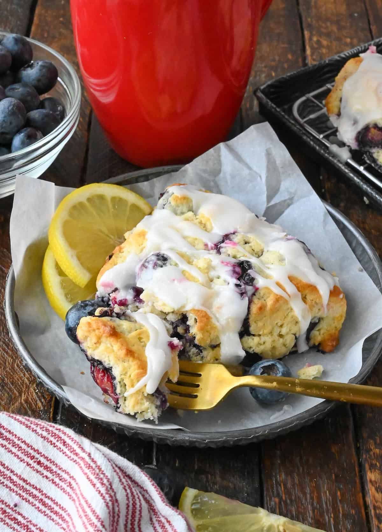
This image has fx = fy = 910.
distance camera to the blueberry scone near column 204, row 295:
382 millimeters
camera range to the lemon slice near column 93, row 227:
426 millimeters
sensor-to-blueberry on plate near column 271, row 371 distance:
374 millimeters
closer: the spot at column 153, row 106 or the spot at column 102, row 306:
the spot at column 102, row 306
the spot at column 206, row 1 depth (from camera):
412 millimeters
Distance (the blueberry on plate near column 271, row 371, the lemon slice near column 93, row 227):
113 millimeters
